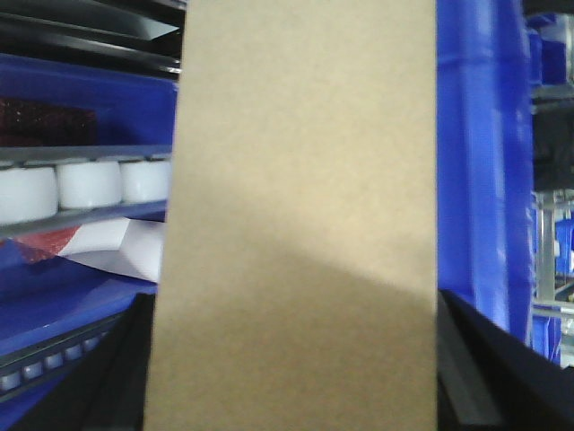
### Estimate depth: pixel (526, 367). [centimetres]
7.3 cm

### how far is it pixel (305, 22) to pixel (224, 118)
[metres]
0.027 m

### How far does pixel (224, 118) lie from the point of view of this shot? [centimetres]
9.4 cm

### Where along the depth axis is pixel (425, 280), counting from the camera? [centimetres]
8.7 cm

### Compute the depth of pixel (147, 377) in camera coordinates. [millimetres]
84 mm

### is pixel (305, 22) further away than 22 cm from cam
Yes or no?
no

